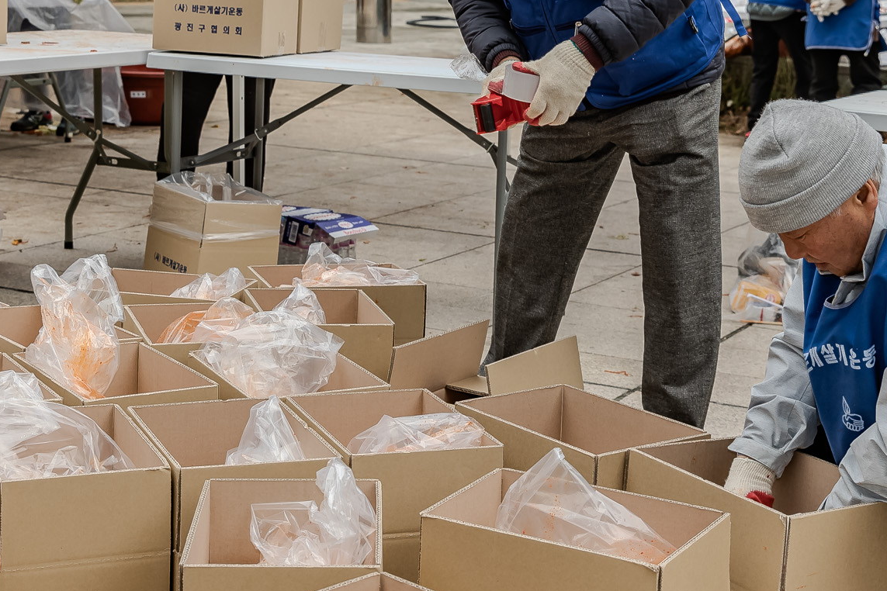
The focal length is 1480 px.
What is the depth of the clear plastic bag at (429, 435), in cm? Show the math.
Edge pixels: (348, 445), (491, 437)
Real size ≈ 25.9 cm
Size in the image = √((491 - 348)² + (445 - 437)²) = 143 px
Distance from the camera = focal length × real size / size in the image = 1480 × 25.9 / 143 = 268.1 cm
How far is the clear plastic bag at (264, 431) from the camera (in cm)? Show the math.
Edge pixels: (226, 457), (305, 457)
Real size ≈ 13.6 cm
Size in the image = 305 - 226 = 79 px
Distance from the camera = focal length × real size / size in the image = 1480 × 13.6 / 79 = 254.8 cm
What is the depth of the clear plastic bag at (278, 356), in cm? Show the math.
Edge pixels: (198, 356), (337, 355)
Real size ≈ 28.7 cm
Size in the image = √((337 - 198)² + (356 - 355)²) = 139 px
Distance from the camera = focal length × real size / size in the image = 1480 × 28.7 / 139 = 305.6 cm
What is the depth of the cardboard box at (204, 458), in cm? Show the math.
Edge pixels: (172, 504), (338, 451)
Real size ≈ 31.4 cm
Size in the image = √((338 - 172)² + (504 - 451)²) = 174 px
Distance from the camera = focal length × real size / size in the image = 1480 × 31.4 / 174 = 267.1 cm
